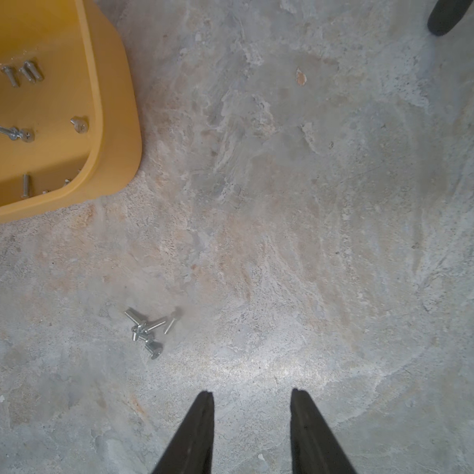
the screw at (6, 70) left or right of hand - Left.
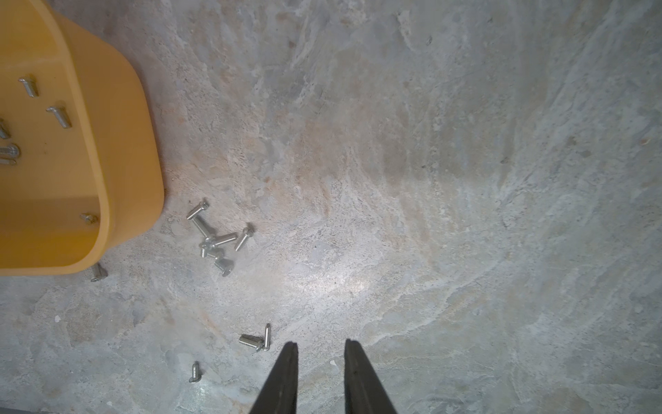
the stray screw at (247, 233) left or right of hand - Left.
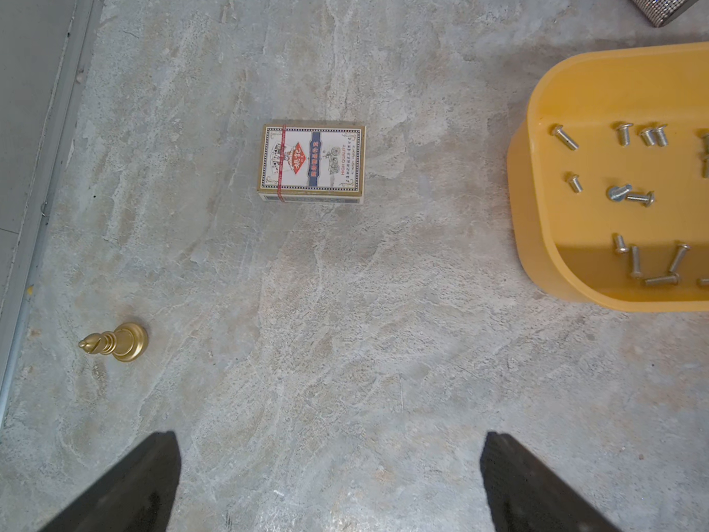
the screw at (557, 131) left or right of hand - Right.
